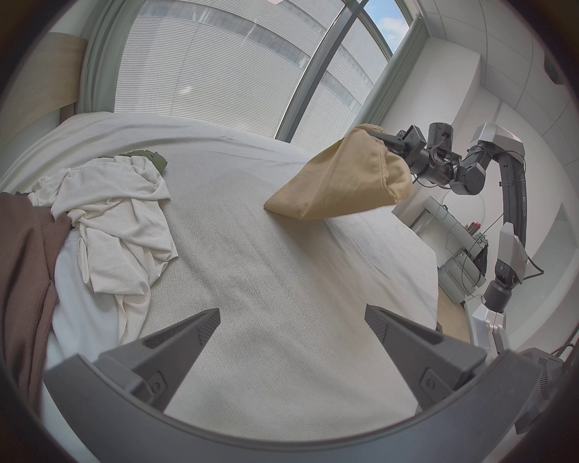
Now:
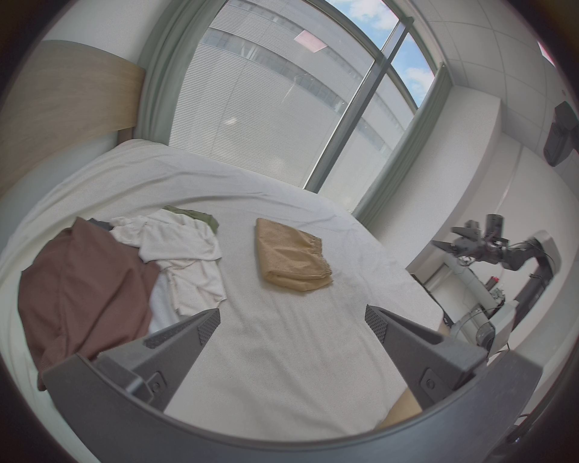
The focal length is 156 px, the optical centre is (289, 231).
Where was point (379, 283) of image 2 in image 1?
[376, 224]
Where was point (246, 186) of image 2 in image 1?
[206, 132]
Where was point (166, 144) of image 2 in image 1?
[111, 111]
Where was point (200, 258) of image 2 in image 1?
[131, 195]
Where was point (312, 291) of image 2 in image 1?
[308, 232]
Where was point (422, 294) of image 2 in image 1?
[415, 237]
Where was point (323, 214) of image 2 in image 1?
[300, 159]
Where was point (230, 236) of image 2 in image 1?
[184, 175]
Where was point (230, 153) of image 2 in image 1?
[185, 108]
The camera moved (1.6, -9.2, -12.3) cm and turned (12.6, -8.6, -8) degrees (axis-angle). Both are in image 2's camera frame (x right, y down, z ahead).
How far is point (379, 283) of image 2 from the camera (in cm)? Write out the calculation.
Same point in image 1: (376, 224)
Lens distortion: too large to triangulate
Depth ≈ 63.3 cm
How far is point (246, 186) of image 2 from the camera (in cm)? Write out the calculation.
Same point in image 1: (206, 132)
Lens distortion: too large to triangulate
Depth ≈ 84.1 cm
